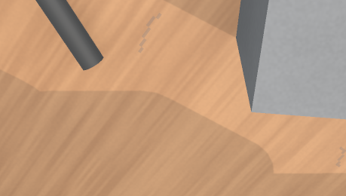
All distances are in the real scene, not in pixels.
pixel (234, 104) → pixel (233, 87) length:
0.005 m
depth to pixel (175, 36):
0.115 m
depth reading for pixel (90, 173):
0.134 m
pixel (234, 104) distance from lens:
0.122 m
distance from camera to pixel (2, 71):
0.121 m
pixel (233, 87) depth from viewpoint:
0.120 m
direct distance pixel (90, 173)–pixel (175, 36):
0.046 m
